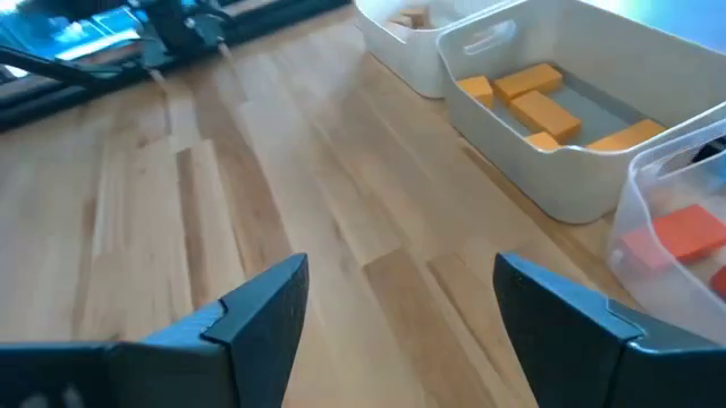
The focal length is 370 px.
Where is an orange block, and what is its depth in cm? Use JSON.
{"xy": [538, 111], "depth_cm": 33.7}
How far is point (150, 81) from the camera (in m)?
0.556
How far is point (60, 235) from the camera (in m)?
0.367
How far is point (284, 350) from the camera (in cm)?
8.4
